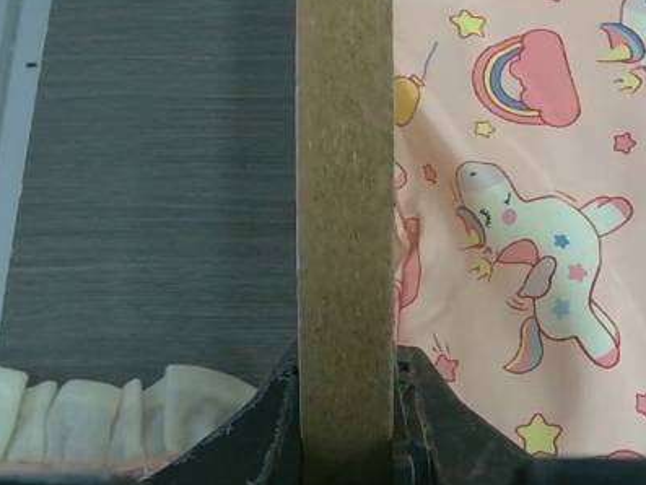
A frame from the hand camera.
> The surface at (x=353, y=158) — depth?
approx. 0.083 meters
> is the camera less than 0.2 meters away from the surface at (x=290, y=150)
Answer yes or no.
no
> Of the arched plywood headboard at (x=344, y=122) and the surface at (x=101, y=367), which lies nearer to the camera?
the arched plywood headboard at (x=344, y=122)
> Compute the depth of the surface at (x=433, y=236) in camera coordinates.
approx. 0.191 meters
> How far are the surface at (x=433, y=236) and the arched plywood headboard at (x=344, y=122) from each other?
approx. 0.113 meters
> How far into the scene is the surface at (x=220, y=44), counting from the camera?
approx. 0.400 meters
